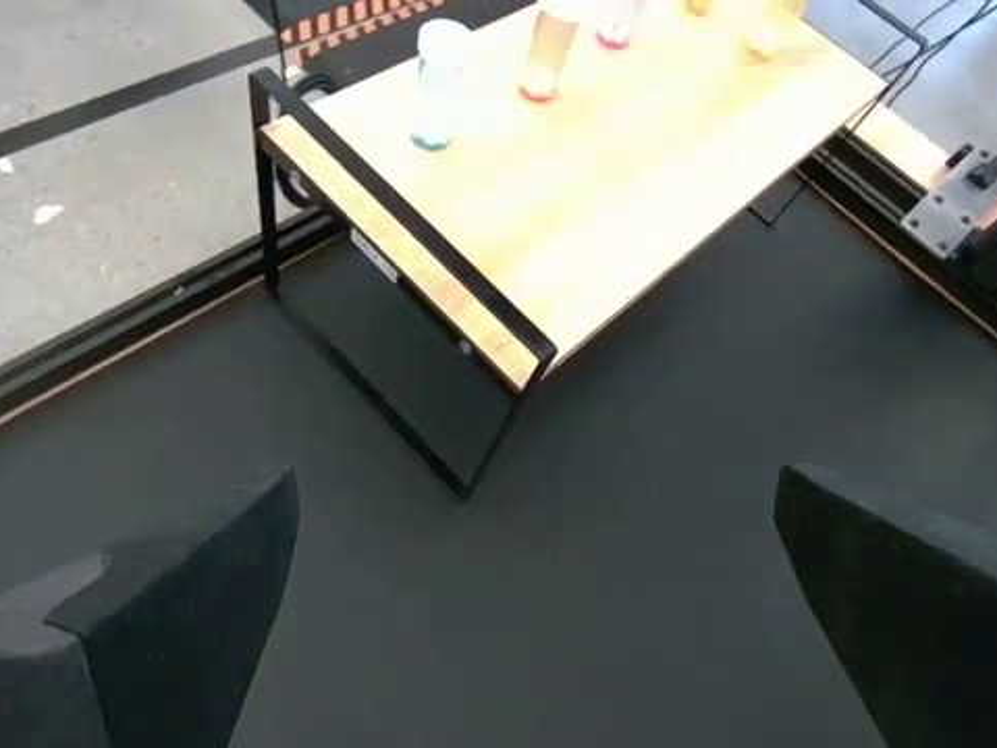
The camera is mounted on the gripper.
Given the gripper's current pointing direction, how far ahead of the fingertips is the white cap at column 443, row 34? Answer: approximately 0.261 m
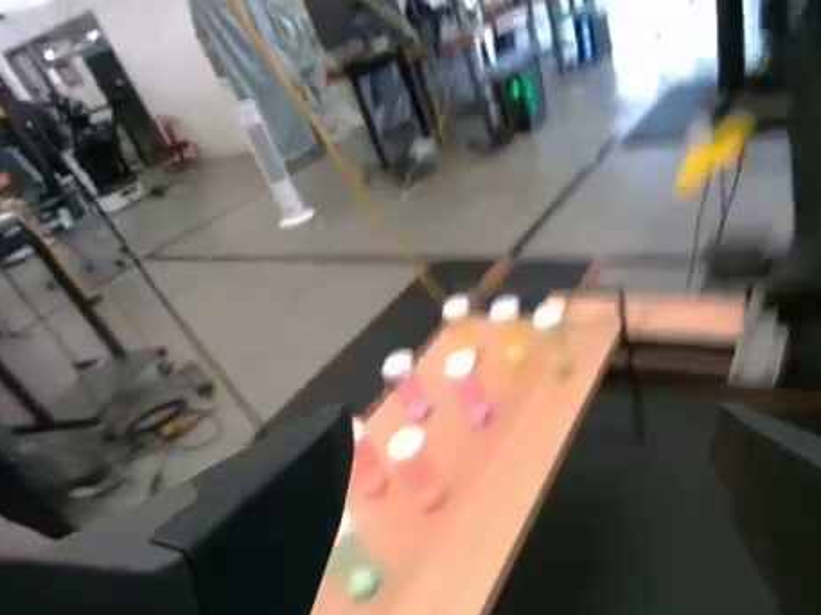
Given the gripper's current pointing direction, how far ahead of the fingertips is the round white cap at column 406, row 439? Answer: approximately 0.270 m
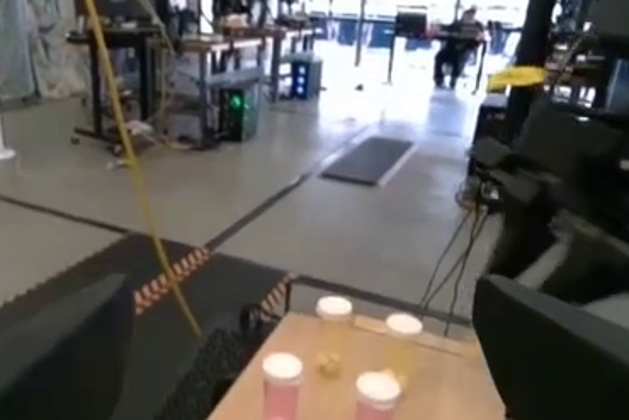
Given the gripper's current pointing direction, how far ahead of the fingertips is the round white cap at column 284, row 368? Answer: approximately 0.202 m
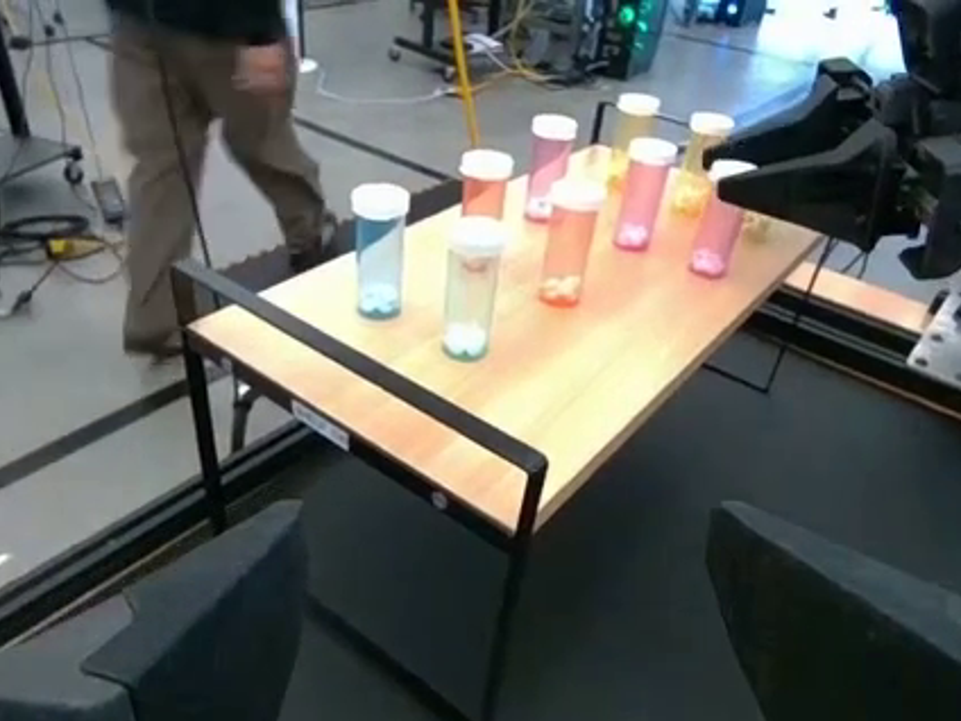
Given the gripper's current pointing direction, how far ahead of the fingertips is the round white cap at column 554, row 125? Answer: approximately 0.388 m
